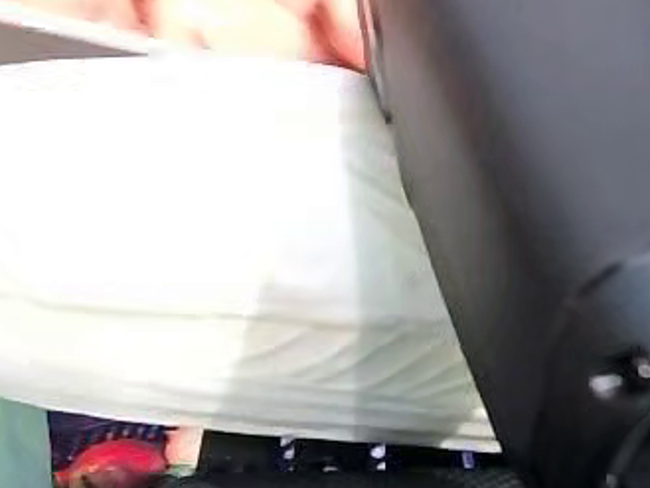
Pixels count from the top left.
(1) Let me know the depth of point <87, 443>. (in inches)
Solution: ~20.0 inches
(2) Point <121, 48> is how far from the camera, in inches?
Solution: ~10.8 inches
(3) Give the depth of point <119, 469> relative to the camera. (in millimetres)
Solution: ~507 millimetres
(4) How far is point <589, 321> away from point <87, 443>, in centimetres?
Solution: ~53.0 centimetres
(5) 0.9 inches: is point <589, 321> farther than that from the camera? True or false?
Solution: true
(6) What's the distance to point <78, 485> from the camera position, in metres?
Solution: ~0.489 metres
